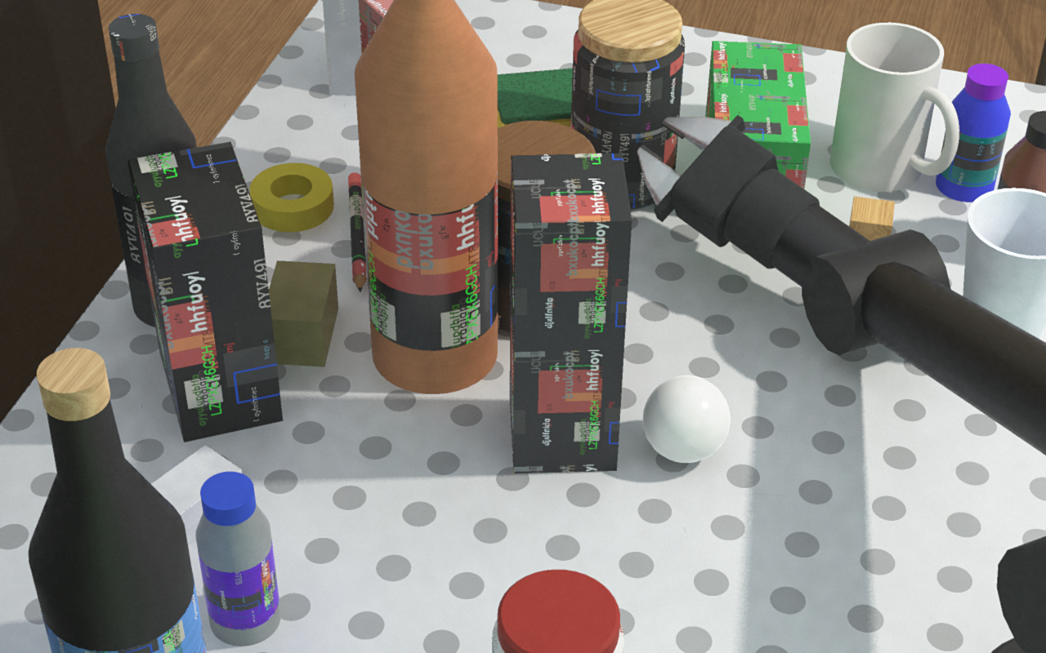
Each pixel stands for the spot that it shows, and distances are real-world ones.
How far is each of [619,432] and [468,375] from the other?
111 millimetres

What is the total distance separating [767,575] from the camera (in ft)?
3.679

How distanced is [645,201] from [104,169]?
722 millimetres

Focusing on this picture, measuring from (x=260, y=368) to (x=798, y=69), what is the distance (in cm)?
49.8

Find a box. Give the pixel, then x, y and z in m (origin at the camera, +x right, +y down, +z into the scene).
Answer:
(567, 310), at (0.027, -0.010, 1.094)

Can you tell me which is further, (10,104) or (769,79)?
(10,104)

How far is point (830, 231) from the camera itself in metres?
1.245

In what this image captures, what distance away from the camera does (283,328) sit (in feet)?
4.070

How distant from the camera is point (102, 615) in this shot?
866mm

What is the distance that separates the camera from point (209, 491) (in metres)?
1.019

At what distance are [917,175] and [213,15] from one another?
2.000 metres

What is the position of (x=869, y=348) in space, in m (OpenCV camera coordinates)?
(0.243, 0.016, 1.280)

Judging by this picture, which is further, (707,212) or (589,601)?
(707,212)

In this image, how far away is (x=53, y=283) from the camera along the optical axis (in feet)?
5.980

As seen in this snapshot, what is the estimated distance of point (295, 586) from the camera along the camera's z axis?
1112 millimetres

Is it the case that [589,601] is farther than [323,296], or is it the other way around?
[323,296]

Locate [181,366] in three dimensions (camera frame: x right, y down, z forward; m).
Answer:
(-0.218, 0.026, 1.161)

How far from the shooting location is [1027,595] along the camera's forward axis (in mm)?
948

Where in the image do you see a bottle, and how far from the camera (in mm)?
(977, 135), 1368 mm
